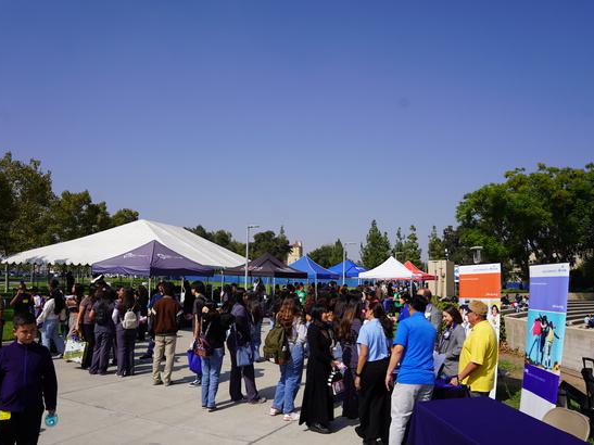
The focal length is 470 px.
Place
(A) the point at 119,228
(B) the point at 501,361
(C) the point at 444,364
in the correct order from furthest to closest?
(A) the point at 119,228, (B) the point at 501,361, (C) the point at 444,364

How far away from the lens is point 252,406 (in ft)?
24.9

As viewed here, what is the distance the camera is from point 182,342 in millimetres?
14314

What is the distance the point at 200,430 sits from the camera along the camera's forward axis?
20.9 ft

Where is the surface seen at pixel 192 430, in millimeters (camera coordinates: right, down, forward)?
(-1410, 2818, 6347)

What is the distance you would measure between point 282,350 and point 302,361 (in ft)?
1.37

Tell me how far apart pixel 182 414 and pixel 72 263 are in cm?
1294

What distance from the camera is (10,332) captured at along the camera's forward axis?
1449 cm

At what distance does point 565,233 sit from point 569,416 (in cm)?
4391

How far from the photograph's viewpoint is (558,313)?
581 centimetres

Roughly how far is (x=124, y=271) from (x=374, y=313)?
11.6 metres

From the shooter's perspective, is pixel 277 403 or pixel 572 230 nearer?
pixel 277 403

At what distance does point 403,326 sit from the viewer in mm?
4997

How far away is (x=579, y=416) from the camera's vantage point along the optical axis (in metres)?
3.71

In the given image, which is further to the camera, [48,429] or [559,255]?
[559,255]

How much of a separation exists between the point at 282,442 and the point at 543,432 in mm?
3986

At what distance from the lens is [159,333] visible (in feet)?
28.8

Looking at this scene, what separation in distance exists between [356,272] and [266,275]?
11368mm

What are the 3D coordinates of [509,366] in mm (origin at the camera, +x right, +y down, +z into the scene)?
(5483, 3707, 11833)

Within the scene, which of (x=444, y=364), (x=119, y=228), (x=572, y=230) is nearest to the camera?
(x=444, y=364)

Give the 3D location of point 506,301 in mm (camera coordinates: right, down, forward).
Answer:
(14768, 5552, 32375)

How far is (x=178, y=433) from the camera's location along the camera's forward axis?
20.3 ft

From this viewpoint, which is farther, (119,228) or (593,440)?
(119,228)
